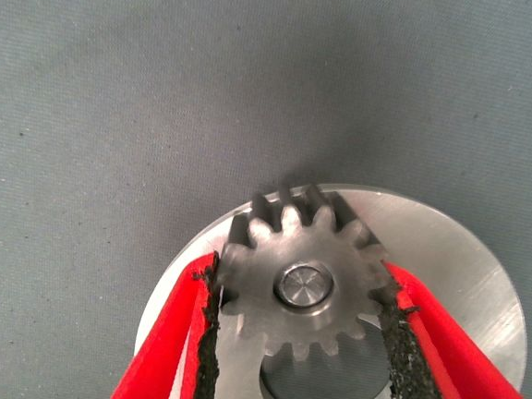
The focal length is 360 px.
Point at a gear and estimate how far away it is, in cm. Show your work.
Location: (297, 276)
Edges: (223, 285), (379, 263)
Apparent size = √((379 − 223)² + (285 − 263)²) = 158 px
True size ≈ 3.6 cm
Distance from the camera = focal length × true size ÷ apparent size = 360 × 3.6 ÷ 158 = 8.2 cm
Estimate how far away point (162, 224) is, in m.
0.118
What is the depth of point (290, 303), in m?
0.087
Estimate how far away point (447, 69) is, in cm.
10.9
